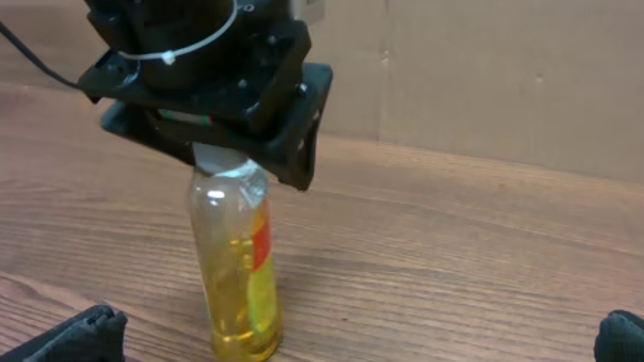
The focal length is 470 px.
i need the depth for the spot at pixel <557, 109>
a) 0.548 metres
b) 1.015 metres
a
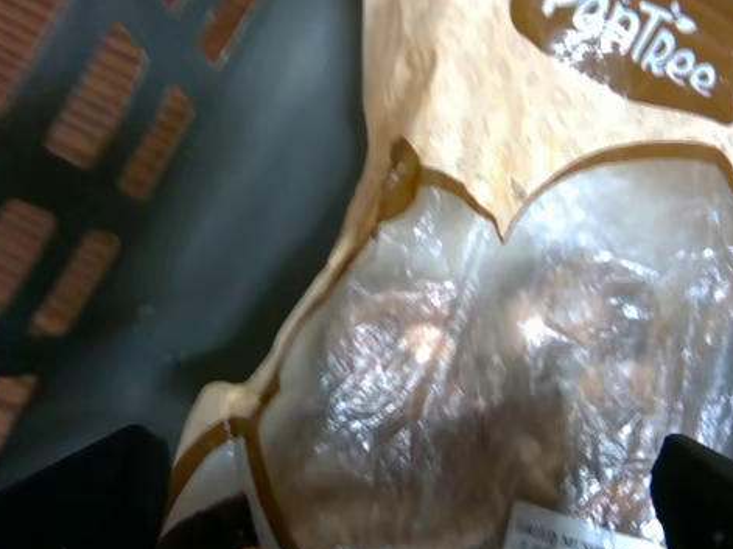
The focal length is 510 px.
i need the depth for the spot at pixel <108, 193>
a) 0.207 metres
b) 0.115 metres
b
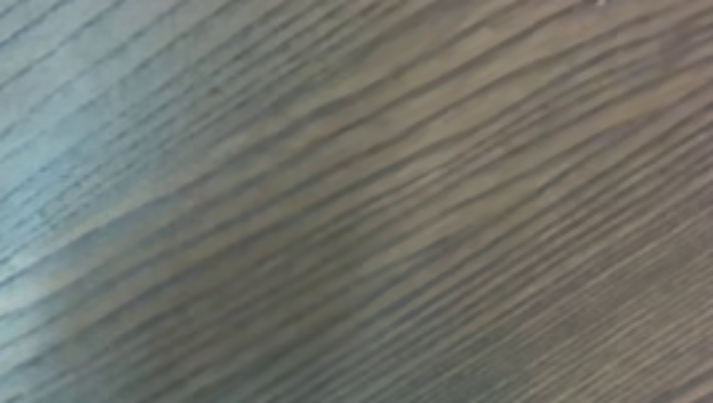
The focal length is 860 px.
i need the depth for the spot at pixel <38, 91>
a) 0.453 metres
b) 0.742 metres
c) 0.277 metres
c
